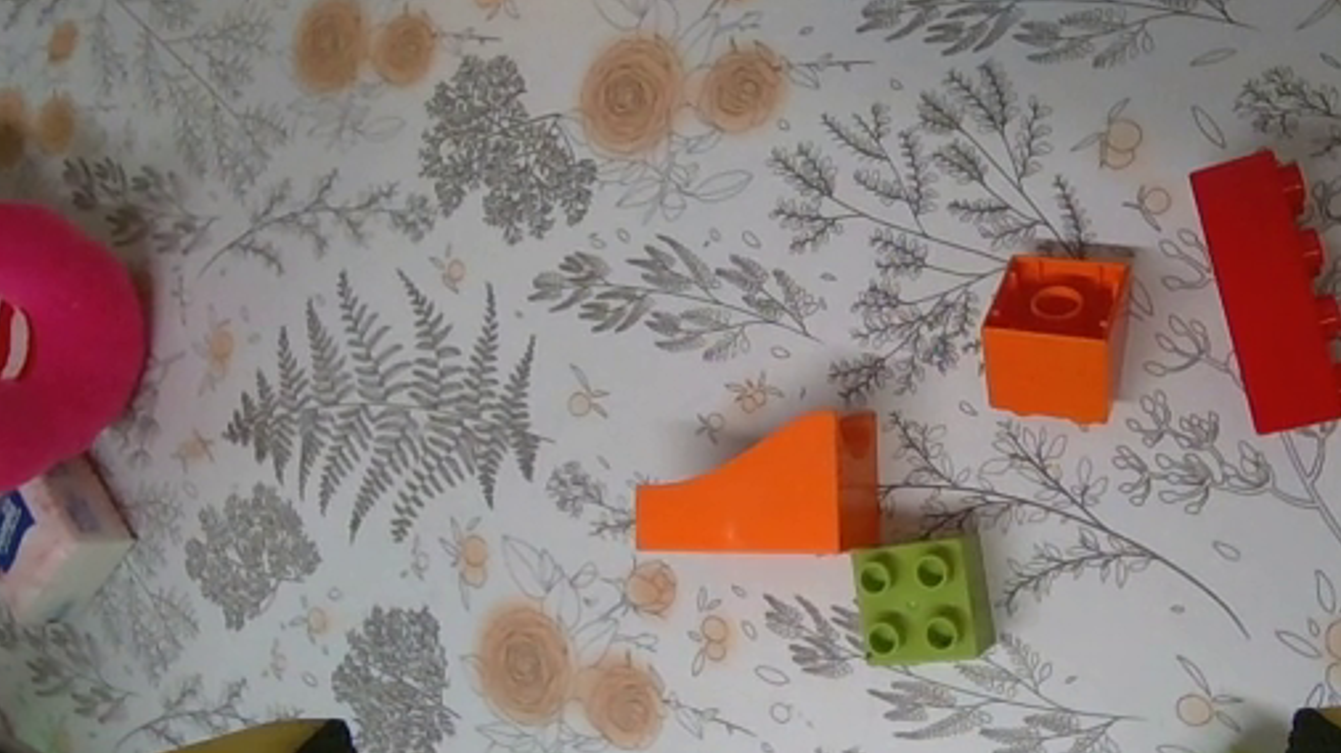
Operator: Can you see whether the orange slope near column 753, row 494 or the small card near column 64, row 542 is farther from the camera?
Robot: small card
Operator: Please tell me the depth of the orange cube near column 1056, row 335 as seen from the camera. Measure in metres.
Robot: 0.253
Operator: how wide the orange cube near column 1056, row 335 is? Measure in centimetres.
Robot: 3.3
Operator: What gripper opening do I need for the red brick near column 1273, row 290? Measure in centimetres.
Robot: 2.1
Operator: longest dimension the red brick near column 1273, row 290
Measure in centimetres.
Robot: 6.3
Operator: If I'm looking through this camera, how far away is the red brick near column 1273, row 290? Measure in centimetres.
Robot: 23.4
